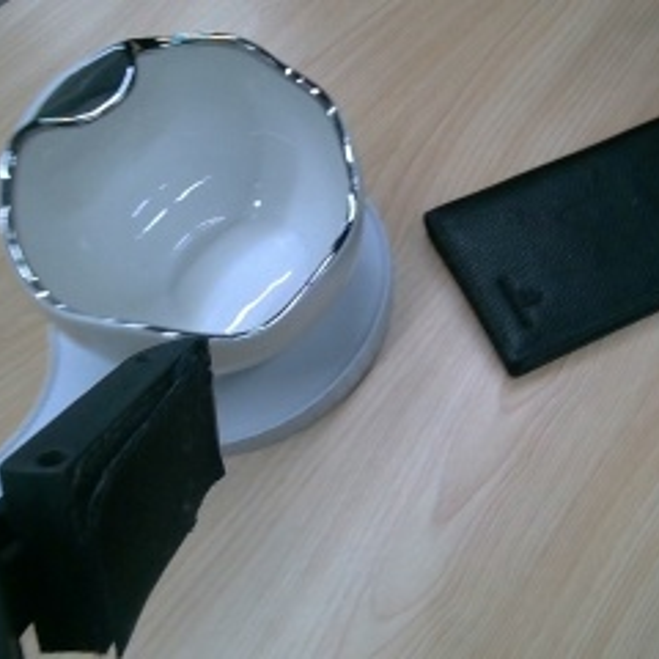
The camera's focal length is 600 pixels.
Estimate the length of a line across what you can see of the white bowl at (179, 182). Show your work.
Real size ≈ 12.4 cm
Edge pixels: (14, 137), (357, 245)
Size in pixels = sqrt((357 - 14)^2 + (245 - 137)^2) = 360 px
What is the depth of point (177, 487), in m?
0.083
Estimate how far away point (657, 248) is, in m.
0.276
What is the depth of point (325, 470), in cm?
25.6
